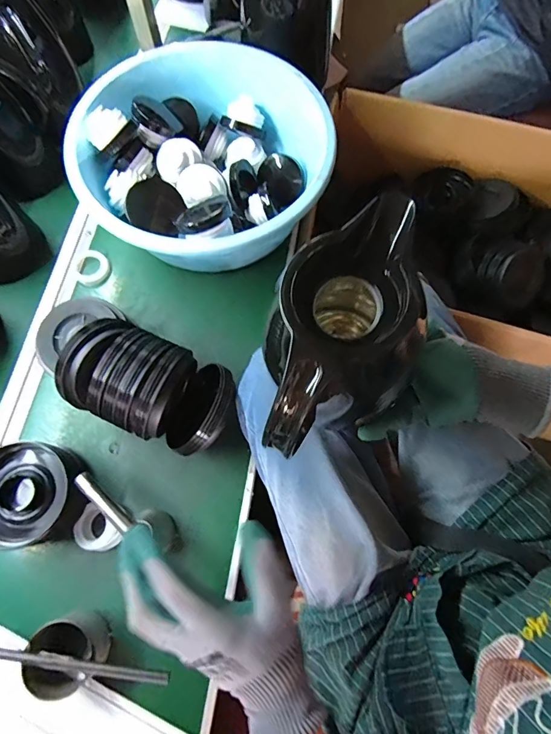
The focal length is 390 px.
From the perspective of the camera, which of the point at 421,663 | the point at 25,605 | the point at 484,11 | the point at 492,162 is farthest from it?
the point at 484,11

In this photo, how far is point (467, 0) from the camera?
1.05m

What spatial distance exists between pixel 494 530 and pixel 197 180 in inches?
23.55

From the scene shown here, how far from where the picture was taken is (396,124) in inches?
30.73

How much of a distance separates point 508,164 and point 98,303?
81.1cm

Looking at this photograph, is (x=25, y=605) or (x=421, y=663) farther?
(x=25, y=605)

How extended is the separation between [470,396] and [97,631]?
0.48 m

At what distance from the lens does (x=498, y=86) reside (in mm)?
1013

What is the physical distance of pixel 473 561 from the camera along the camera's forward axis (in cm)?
40.4

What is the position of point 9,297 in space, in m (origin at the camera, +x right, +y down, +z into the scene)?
(-0.430, -0.113, 0.636)

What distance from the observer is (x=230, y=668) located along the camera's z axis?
0.27 m

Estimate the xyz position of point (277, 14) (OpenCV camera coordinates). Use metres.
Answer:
(0.003, -0.577, 0.644)

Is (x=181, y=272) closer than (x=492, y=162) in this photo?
Yes

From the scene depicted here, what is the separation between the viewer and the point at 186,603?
0.894 ft

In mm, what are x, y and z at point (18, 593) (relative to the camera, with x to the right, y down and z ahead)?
(-366, 323, 561)

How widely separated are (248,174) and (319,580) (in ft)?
1.97

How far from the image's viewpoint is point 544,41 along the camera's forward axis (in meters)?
0.97

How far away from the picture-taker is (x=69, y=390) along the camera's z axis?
0.47 m

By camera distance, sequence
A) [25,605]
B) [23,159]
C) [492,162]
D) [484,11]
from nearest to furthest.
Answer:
[25,605] < [23,159] < [492,162] < [484,11]

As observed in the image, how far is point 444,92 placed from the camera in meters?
1.03

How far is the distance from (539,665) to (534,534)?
0.19 metres

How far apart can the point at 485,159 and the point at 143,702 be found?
1.05 metres

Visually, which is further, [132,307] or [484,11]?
[484,11]
